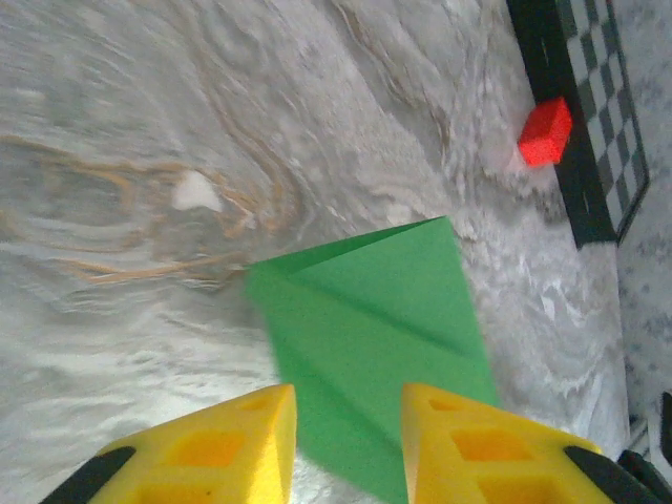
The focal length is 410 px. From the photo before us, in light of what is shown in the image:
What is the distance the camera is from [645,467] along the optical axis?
218 millimetres

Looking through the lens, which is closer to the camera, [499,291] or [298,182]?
[298,182]

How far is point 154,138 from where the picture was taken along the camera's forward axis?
0.169m

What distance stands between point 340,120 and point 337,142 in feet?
0.045

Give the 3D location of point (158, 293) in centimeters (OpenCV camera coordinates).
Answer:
(-7.4, 1.7, 16.6)

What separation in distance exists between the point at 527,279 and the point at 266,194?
0.924ft

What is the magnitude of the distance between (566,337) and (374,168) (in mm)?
315

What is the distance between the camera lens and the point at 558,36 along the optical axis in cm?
38.1

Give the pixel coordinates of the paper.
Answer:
[368, 315]

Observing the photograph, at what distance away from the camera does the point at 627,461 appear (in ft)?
0.733

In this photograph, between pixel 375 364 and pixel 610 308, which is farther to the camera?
pixel 610 308

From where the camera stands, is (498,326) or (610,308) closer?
(498,326)

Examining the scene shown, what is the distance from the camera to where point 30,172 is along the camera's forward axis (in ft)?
0.463

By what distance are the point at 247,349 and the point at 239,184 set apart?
77mm

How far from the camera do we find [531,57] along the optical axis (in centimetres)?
40.1

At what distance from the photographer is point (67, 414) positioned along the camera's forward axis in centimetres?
14.4

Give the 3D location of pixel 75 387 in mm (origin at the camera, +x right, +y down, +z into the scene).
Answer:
(-95, 48, 145)

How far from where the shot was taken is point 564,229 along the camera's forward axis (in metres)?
0.447
